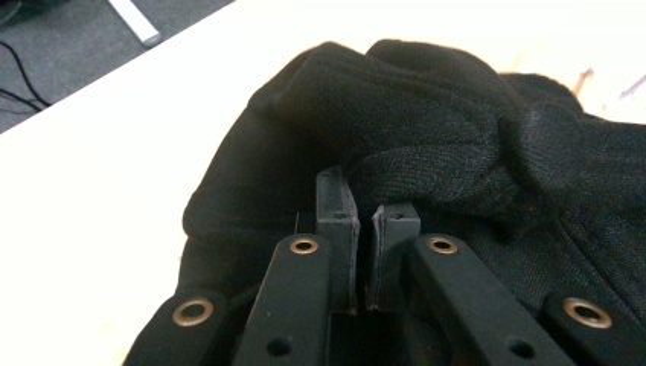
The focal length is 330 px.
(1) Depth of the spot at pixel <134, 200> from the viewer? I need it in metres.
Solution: 0.254 metres
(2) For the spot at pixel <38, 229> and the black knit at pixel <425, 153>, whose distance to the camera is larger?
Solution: the spot at pixel <38, 229>
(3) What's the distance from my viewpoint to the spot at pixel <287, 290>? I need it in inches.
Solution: 2.4 inches
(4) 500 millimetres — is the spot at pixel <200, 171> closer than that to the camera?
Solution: yes
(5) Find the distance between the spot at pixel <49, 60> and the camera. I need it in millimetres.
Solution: 1159 millimetres
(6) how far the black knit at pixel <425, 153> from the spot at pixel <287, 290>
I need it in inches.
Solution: 2.2 inches
